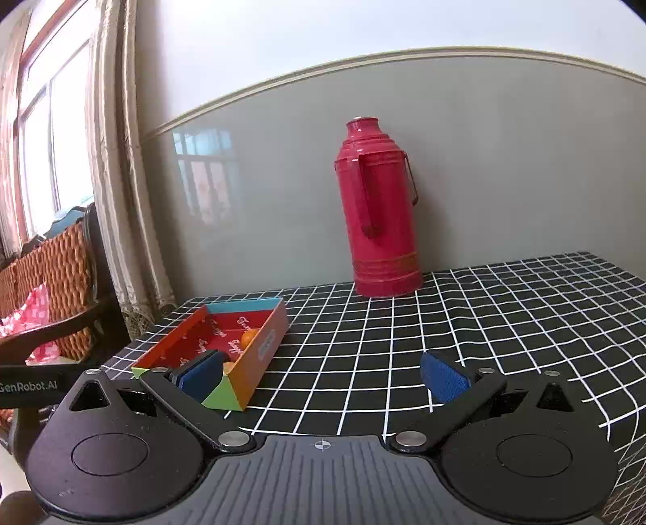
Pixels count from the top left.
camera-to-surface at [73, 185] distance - 102.7 cm
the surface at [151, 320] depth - 78.0 cm
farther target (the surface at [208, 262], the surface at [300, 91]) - The surface at [208, 262]
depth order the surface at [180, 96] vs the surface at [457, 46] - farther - The surface at [180, 96]
